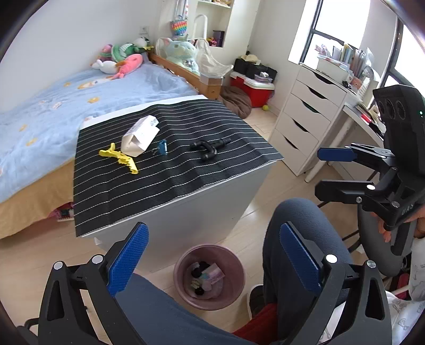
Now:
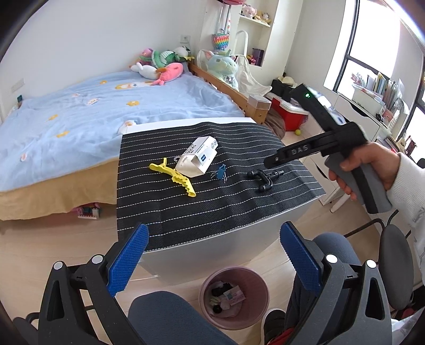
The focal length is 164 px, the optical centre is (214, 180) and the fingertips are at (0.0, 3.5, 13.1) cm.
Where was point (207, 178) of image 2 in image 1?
[150, 155]
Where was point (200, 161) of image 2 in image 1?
[138, 139]
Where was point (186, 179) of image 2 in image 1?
[129, 158]
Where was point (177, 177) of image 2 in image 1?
[121, 158]
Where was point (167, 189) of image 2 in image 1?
[114, 171]
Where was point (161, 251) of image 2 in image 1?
[109, 229]
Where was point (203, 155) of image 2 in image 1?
[141, 133]
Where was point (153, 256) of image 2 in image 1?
[104, 235]
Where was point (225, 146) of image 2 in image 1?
[172, 123]
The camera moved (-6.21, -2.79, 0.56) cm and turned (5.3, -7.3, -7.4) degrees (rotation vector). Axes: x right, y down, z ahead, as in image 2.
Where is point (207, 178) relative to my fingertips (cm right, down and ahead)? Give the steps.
Match in image 1: (150, 155)
Lens distortion: too large to triangulate
Depth: about 29.6 cm
Right of the camera = (x - centre x) * depth / focal length = (207 - 214) * 29.6 / 164 = -1.3 cm
Down from the camera = (y - centre y) * depth / focal length = (178 - 180) * 29.6 / 164 = -0.4 cm
Offset = (right, down, depth) - fingertips = (-1.3, -0.4, 29.6) - (0.0, 3.5, 13.1) = (-1.3, -3.9, 16.5) cm
Would the fingertips close on that exact spot? no
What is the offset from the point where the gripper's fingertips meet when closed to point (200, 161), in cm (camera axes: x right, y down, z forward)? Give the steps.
Match in image 1: (138, 139)
Lens distortion: too large to triangulate
Depth: about 25.8 cm
Right of the camera = (x - centre x) * depth / focal length = (200 - 214) * 25.8 / 164 = -2.2 cm
Down from the camera = (y - centre y) * depth / focal length = (161 - 180) * 25.8 / 164 = -3.0 cm
Offset = (right, down, depth) - fingertips = (-2.2, -3.0, 25.8) - (0.0, 3.5, 13.1) = (-2.2, -6.5, 12.7) cm
Would the fingertips close on that exact spot? no
